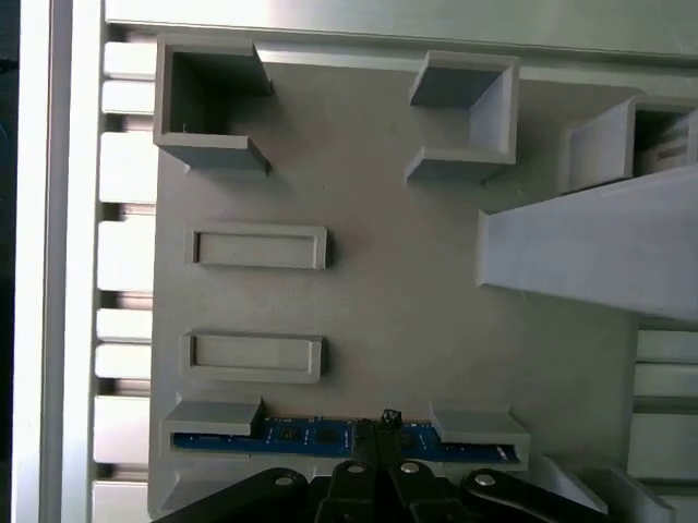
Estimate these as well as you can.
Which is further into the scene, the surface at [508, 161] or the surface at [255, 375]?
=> The surface at [255, 375] is deeper.
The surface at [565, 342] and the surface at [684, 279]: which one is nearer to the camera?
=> The surface at [684, 279], it seems.
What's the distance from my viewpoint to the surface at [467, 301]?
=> It's 191 millimetres away.
